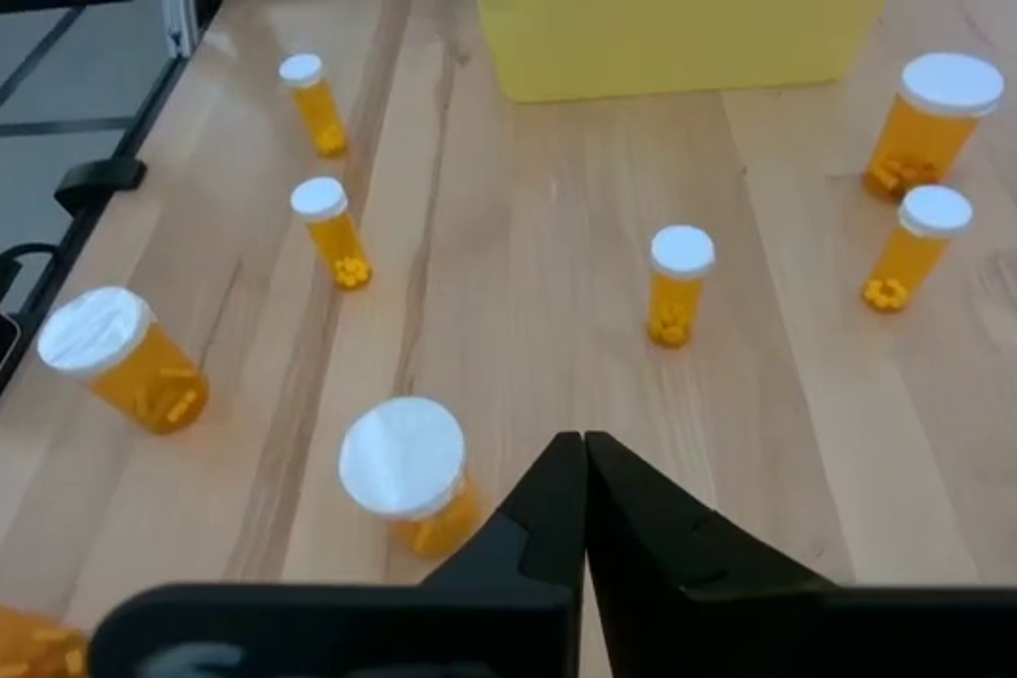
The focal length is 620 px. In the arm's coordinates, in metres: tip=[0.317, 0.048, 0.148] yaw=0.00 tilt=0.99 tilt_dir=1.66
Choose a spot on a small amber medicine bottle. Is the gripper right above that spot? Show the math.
Small amber medicine bottle: pixel (948, 96)
Where the gripper would land: (600, 637)
Error right in the picture ≈ 0.184 m
Error up in the picture ≈ 0.222 m
Picture right, in the arm's axes = (cos(yaw), sin(yaw)) = (cos(0.00), sin(0.00)) = (1.000, 0.000)
Picture up, in the arm's axes = (-sin(yaw), cos(yaw)) = (0.000, 1.000)
Move = error right × picture right + error up × picture up = 0.184 × (1.000, 0.000) + 0.222 × (0.000, 1.000) = (0.184, 0.222) m
Goal = tip + move = (0.317, 0.048) + (0.184, 0.222) = (0.501, 0.270) m
Length of the move = √(0.184² + 0.222²) = 0.288 m
Lined up (within 0.02 m)? 0.288 ≥ 0.02, so no
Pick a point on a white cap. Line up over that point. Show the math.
White cap: pixel (403, 448)
Where the gripper would land: (600, 637)
Error right in the picture ≈ -0.064 m
Error up in the picture ≈ 0.050 m
Picture right, in the arm's axes = (cos(yaw), sin(yaw)) = (cos(0.00), sin(0.00)) = (1.000, 0.000)
Picture up, in the arm's axes = (-sin(yaw), cos(yaw)) = (0.000, 1.000)
Move = error right × picture right + error up × picture up = -0.064 × (1.000, 0.000) + 0.050 × (0.000, 1.000) = (-0.064, 0.050) m
Goal = tip + move = (0.317, 0.048) + (-0.064, 0.050) = (0.253, 0.098) m
Length of the move = √((-0.064)² + 0.050²) = 0.081 m
Lined up to begin with (within 0.02 m)? 0.081 ≥ 0.02, so no
